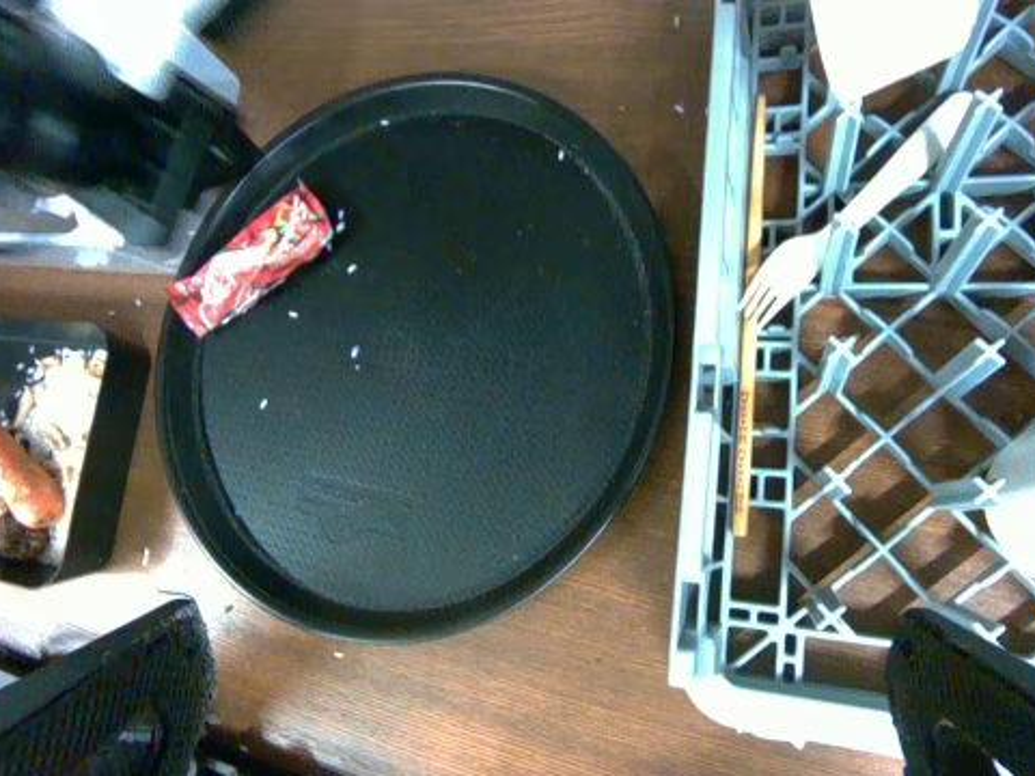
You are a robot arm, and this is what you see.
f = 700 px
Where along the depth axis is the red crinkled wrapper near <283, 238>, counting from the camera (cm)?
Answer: 47.4cm
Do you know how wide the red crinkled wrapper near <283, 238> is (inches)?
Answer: 1.6in
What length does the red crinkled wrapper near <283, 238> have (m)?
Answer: 0.123m
